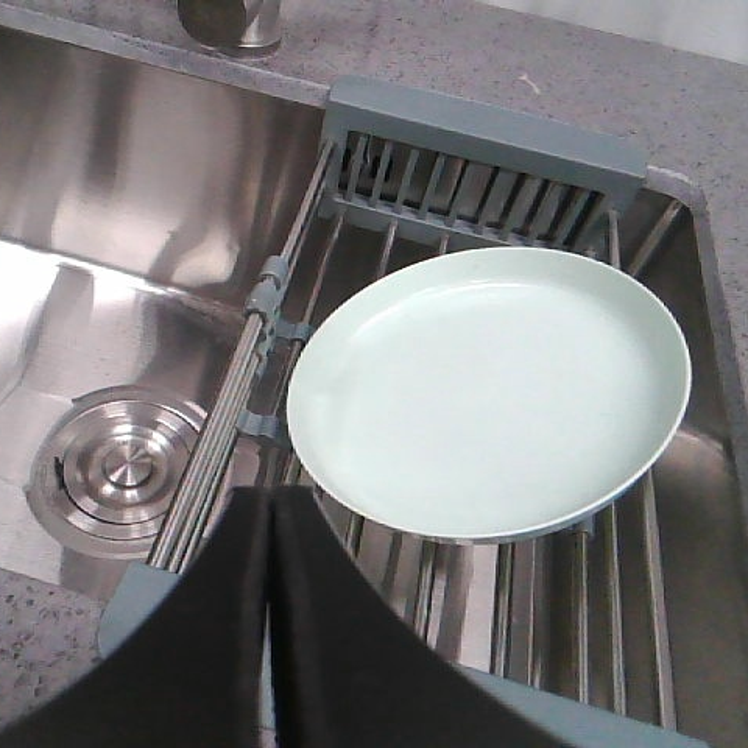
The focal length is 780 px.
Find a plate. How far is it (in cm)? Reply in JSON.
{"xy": [488, 393], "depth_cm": 38.8}
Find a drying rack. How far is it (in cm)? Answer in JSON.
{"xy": [437, 172], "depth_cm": 49.3}
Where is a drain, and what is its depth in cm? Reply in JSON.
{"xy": [111, 460], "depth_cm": 53.7}
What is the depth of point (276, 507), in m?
0.11
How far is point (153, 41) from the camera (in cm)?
50.2
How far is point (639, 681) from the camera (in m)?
0.31
